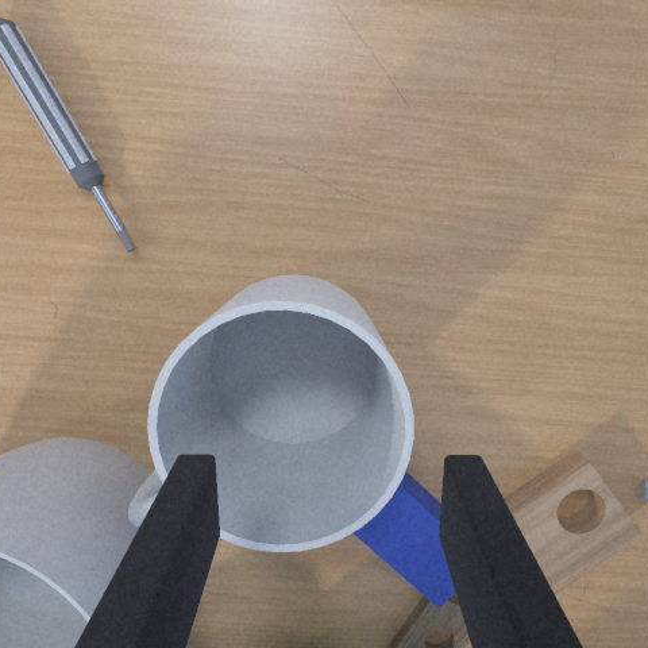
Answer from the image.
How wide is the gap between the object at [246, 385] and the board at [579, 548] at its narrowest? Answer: around 8.6 cm
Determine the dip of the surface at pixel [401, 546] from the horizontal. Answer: around 0°
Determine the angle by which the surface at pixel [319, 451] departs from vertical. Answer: around 0°
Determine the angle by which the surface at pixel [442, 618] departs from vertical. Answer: around 90°
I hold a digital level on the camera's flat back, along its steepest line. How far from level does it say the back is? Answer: around 11°
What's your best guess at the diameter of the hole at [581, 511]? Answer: around 2.5 cm
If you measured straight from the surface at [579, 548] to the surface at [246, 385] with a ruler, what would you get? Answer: around 19.0 cm
